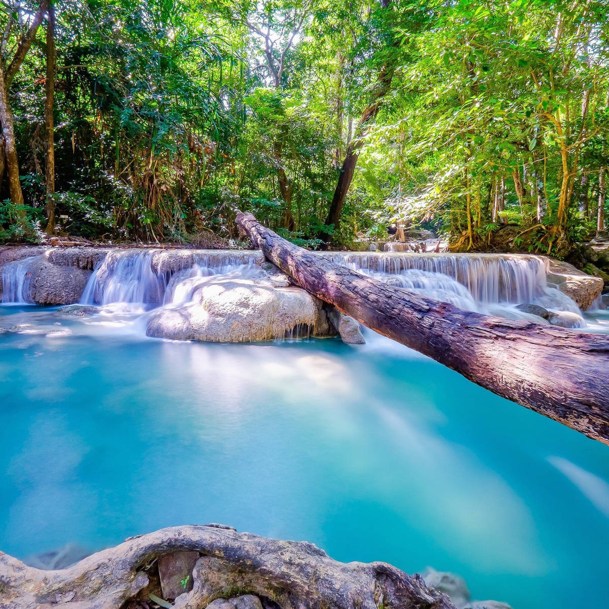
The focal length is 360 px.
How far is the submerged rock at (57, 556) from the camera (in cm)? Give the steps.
Opposite edges: (31, 566), (89, 549)
Physical span ≈ 25.3 cm
Apparent span = sqrt((89 - 31)^2 + (566 - 549)^2) = 60 px
Distance from the camera = focal length * physical span / apparent span = 360 * 25.3 / 60 = 151.8 cm
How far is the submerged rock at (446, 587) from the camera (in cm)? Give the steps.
Opposite edges: (425, 569), (470, 600)
Physical span ≈ 22.3 cm
Apparent span = sqrt((470 - 425)^2 + (600 - 569)^2) = 55 px
Distance from the camera = focal length * physical span / apparent span = 360 * 22.3 / 55 = 146.0 cm
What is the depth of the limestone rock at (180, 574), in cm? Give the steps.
Opposite edges: (175, 551), (175, 598)
Physical span ≈ 11.2 cm
Apparent span = 598 - 551 = 47 px
Distance from the camera = focal length * physical span / apparent span = 360 * 11.2 / 47 = 85.8 cm
